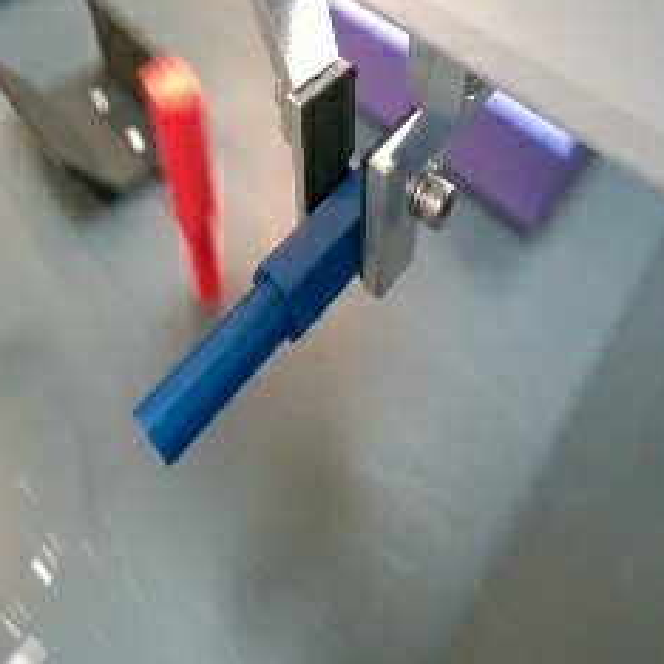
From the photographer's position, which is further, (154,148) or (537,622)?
(154,148)

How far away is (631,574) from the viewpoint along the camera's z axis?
168 millimetres

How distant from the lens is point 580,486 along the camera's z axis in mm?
194

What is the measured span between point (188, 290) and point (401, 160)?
0.178 m

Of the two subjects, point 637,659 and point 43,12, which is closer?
point 637,659

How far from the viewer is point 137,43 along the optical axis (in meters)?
0.298

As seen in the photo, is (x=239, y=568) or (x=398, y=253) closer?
(x=398, y=253)

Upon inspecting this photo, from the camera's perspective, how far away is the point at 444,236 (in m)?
0.294

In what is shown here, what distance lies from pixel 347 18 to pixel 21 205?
0.803 ft

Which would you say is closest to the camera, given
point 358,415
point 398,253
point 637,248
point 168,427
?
point 168,427

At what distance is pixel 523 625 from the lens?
0.164m

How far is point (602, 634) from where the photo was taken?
158mm

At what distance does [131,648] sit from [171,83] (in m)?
0.174

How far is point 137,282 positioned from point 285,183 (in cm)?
11.1

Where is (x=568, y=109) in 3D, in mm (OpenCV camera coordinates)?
(34, -24, 63)

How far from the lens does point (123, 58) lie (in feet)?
1.064

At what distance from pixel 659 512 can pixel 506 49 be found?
17.7 centimetres

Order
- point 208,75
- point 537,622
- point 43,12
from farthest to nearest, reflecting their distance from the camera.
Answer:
point 43,12, point 208,75, point 537,622

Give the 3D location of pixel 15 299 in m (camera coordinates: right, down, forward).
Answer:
(-0.183, -0.014, 0.253)

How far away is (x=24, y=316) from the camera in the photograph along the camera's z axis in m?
0.247

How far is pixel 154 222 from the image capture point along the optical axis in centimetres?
28.6

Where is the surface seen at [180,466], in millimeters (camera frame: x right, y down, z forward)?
(-73, 49, 213)

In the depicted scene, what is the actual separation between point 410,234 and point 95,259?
21.5 cm
